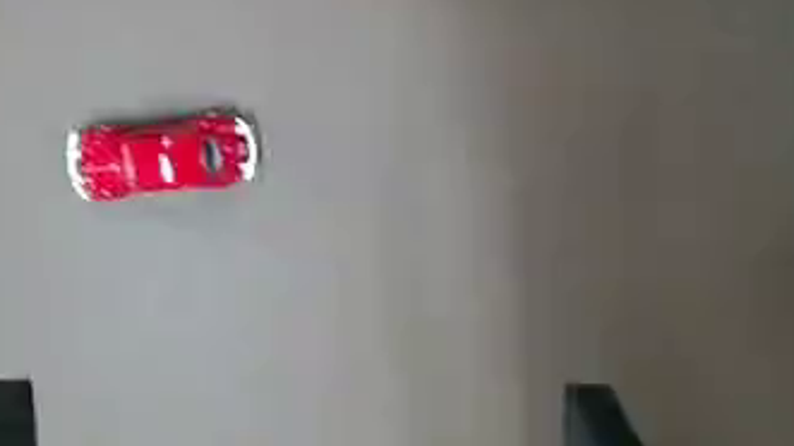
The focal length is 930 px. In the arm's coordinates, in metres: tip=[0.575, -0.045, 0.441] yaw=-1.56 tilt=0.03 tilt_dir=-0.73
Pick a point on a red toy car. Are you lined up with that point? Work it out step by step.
Red toy car: pixel (202, 152)
Going straight down, the gripper lands at: (339, 106)
Offset right in the picture ≈ -0.083 m
Offset up in the picture ≈ -0.025 m
Picture right, in the arm's axes = (cos(yaw), sin(yaw)) = (cos(-1.56), sin(-1.56)) = (0.011, -1.000)
Picture up, in the arm's axes = (-sin(yaw), cos(yaw)) = (1.000, 0.011)
Move = offset right * picture right + offset up * picture up = -0.083 * (0.011, -1.000) + (-0.025) * (1.000, 0.011) = (-0.026, 0.083) m
New position = tip + move = (0.575, -0.045) + (-0.026, 0.083) = (0.549, 0.038) m
Length of the move = sqrt((-0.026)^2 + 0.083^2) = 0.087 m
Lined up (within 0.02 m)? 0.087 >= 0.02, so no
